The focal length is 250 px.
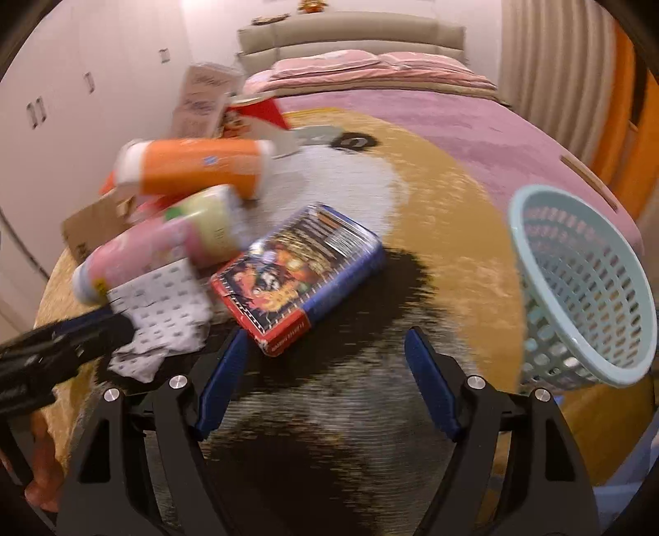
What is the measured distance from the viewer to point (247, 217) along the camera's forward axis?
19.8 cm

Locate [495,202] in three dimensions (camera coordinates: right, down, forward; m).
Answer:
(0.379, -0.150, 0.473)

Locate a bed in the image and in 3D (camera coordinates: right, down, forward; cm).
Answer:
(371, 66), at (25.9, -123.3, 117.3)

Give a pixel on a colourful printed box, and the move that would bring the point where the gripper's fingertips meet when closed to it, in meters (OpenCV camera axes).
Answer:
[301,276], offset (-0.016, -0.032, 0.003)

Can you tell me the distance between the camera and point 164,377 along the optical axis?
0.119m

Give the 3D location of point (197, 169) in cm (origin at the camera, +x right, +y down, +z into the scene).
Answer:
(-8.8, -6.6, 14.4)

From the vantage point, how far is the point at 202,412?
61mm

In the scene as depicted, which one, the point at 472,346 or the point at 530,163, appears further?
the point at 530,163

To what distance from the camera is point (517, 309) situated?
12.1 cm

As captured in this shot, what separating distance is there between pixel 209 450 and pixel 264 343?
68 mm

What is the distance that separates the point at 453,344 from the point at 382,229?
3.55 inches

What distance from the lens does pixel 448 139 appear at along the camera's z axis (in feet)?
2.268

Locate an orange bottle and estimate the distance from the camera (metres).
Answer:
(194, 169), 0.143 metres

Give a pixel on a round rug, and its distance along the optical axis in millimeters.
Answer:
(433, 231), 165 millimeters

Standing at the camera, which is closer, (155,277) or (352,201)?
(155,277)

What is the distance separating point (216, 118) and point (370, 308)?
0.228 m

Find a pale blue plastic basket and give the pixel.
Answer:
(585, 285)

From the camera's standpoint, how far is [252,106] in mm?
199

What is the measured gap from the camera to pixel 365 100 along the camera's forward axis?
1.028 metres

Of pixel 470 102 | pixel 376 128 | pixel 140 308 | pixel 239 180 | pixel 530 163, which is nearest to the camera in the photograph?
pixel 140 308

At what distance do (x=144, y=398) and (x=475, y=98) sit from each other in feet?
6.247

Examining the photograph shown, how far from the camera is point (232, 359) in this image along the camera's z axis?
0.295 ft
